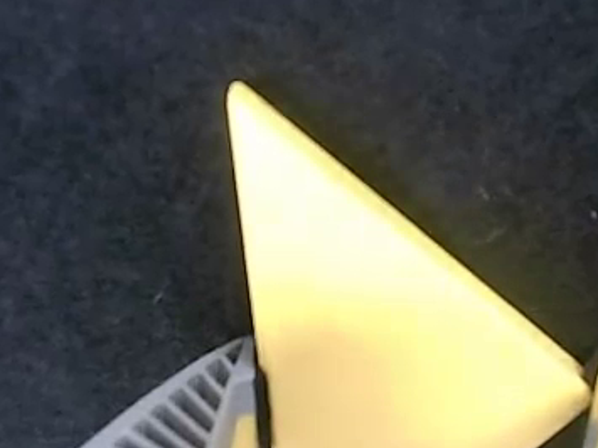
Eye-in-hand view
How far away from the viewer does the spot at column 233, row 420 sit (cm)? 10.6
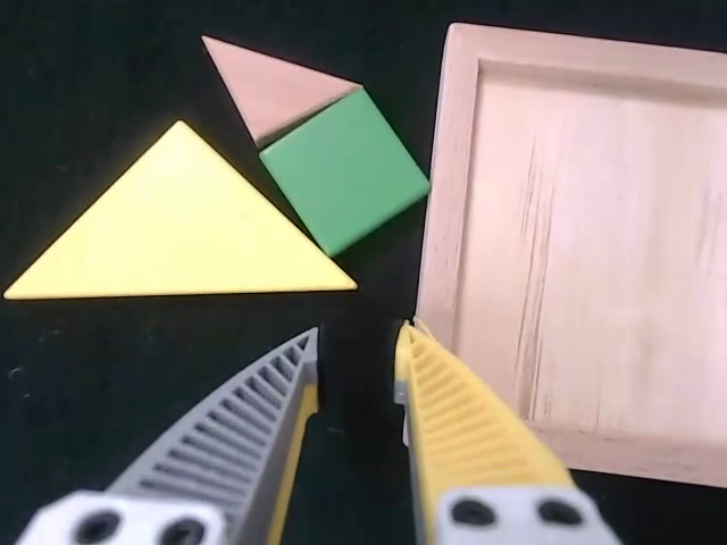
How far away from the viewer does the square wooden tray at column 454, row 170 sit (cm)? 15.8
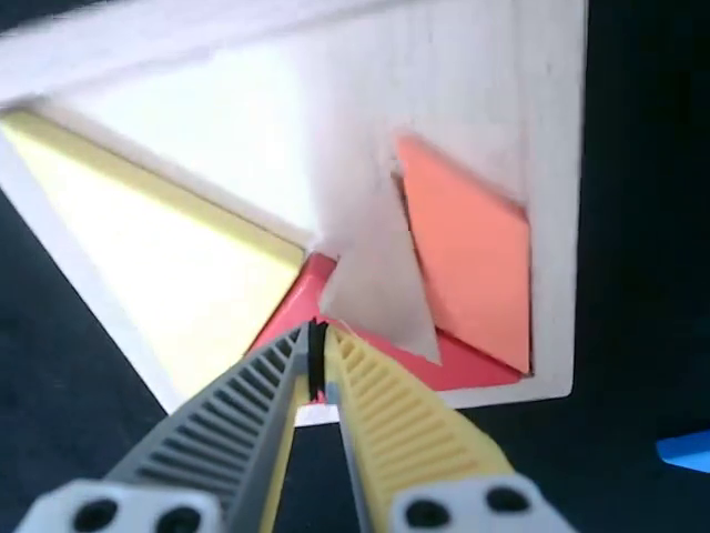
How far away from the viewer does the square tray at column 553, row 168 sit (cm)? 11.8
